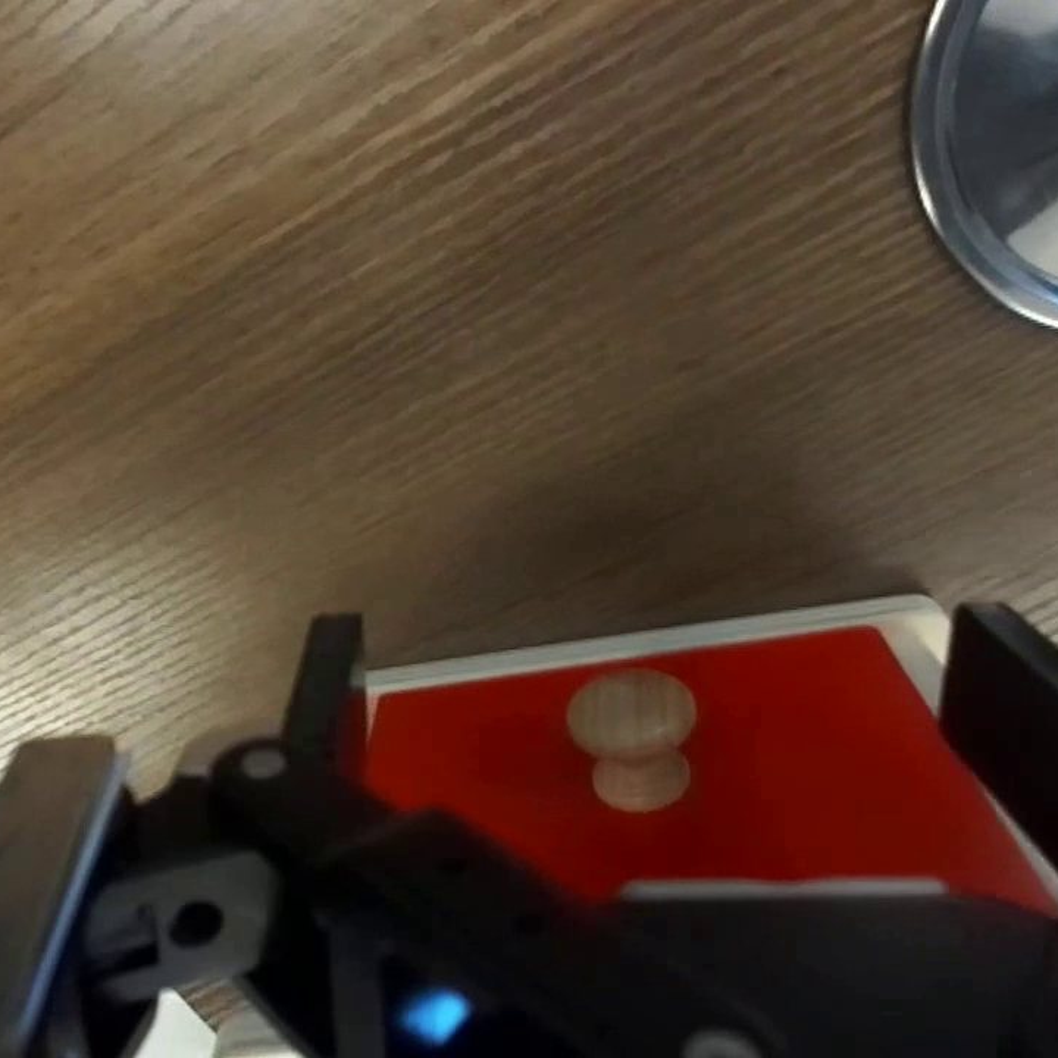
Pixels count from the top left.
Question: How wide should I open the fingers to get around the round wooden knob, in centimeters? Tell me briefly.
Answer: Close to 2.0 centimetres.

